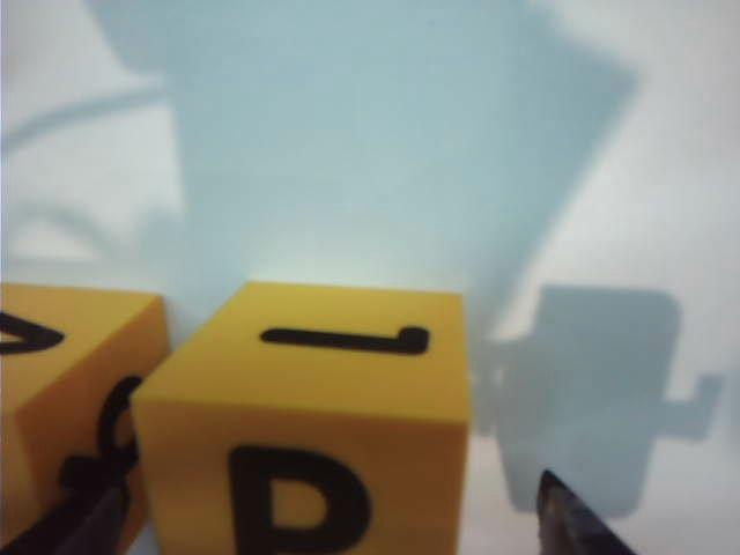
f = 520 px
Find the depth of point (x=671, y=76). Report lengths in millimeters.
Its depth is about 101 millimeters.
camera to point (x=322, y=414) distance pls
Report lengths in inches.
Looks like 3.1 inches.
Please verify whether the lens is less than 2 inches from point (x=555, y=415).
nope
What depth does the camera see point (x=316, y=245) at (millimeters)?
Around 122 millimeters.
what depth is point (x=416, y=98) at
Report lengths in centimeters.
The camera is 10.8 centimeters from point (x=416, y=98).
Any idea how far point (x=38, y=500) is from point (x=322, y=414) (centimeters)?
5.1 centimeters or so.
